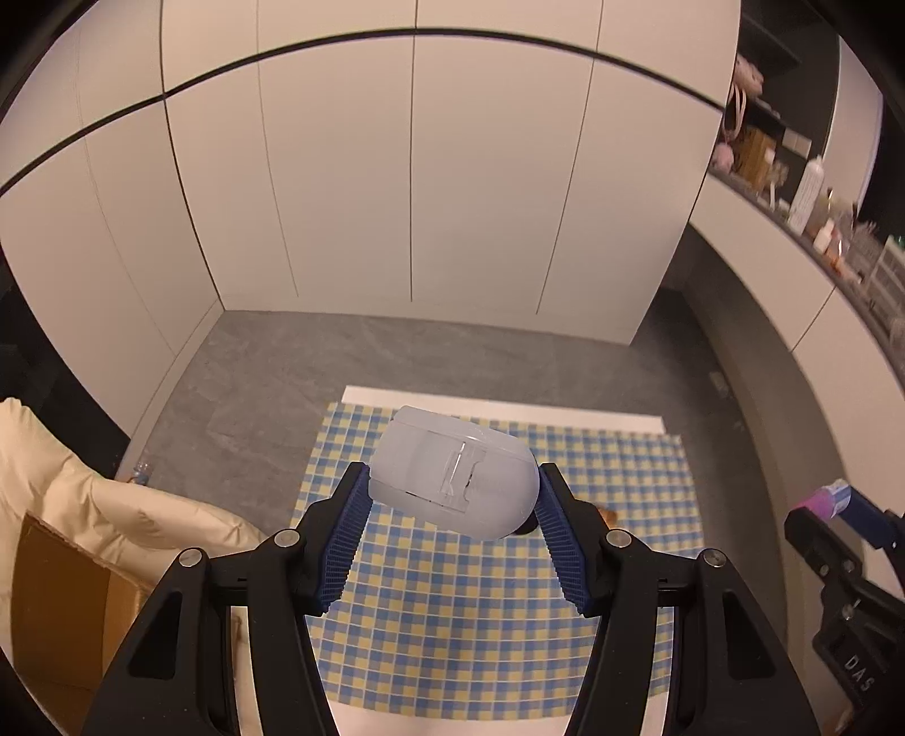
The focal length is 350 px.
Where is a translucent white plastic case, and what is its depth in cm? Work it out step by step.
Position in the image: (452, 473)
Opposite edges: (439, 529), (470, 421)
Size in the image = √((470 - 439)² + (529 - 421)²) = 112 px
Actual size ≈ 3.8 cm
Depth = focal length × actual size / size in the image = 350 × 3.8 / 112 = 11.9 cm
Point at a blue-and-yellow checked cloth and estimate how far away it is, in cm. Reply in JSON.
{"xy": [481, 611], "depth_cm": 35.0}
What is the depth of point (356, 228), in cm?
104.3
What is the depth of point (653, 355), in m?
1.315
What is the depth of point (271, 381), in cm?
111.0
